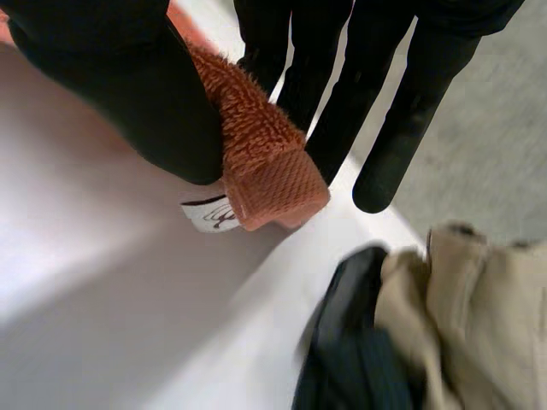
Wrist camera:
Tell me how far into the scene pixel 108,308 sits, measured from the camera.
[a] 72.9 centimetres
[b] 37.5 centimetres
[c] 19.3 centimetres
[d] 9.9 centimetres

c

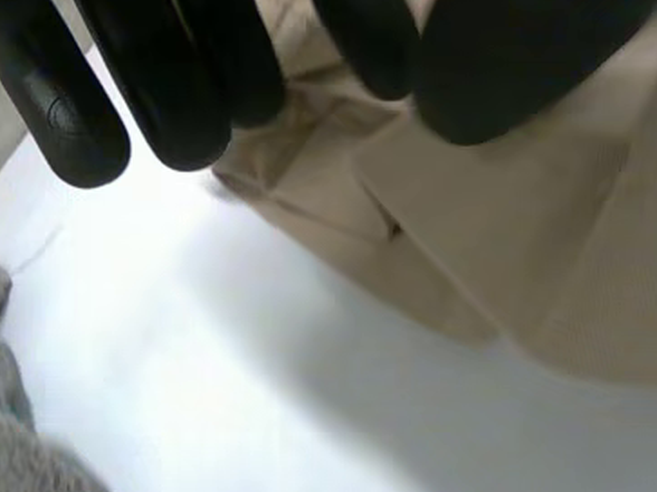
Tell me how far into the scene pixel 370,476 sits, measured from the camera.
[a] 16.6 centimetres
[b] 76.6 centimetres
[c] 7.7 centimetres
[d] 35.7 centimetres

a

